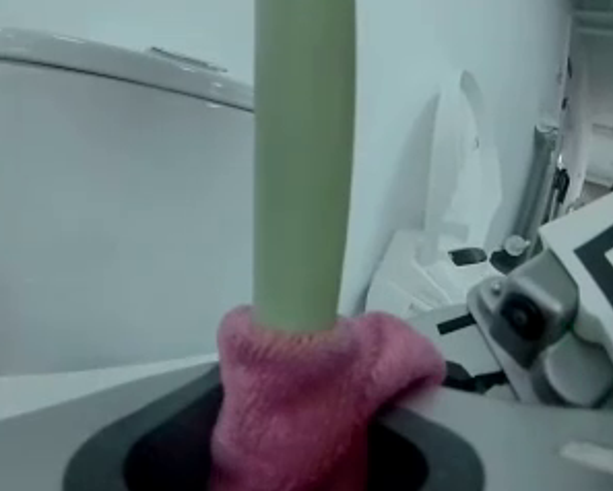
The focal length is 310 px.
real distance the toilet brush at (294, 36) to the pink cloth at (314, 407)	0.088m
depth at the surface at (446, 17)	0.775m
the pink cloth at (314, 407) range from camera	0.076m
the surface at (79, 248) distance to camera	0.228m
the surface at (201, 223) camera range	0.297m
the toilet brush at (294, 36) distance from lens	0.059m
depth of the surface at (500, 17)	1.027m
